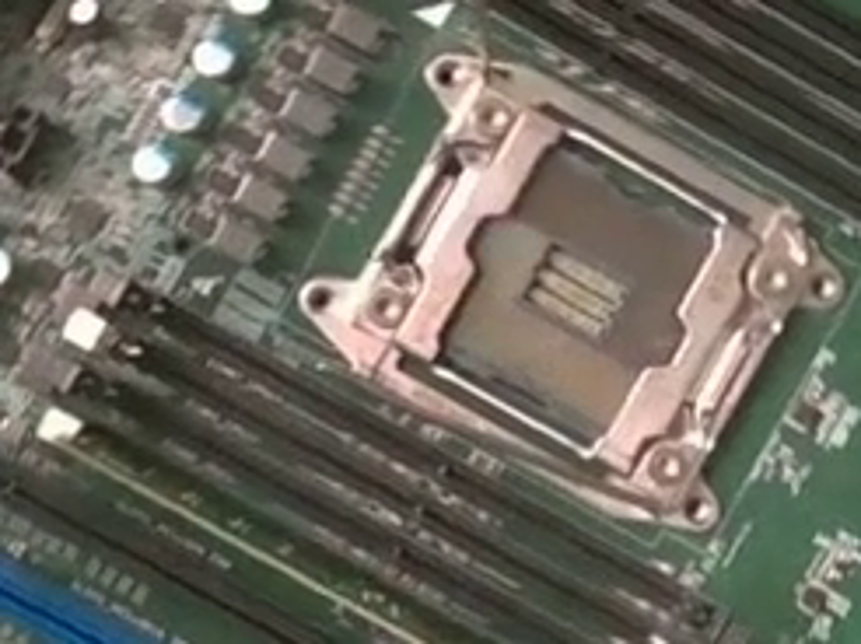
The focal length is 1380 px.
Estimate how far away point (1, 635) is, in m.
0.311
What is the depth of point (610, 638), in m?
0.309
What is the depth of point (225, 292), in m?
0.308
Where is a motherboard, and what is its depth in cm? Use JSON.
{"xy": [428, 302], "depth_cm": 30.2}
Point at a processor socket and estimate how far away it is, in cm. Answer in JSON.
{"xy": [575, 299], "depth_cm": 30.7}
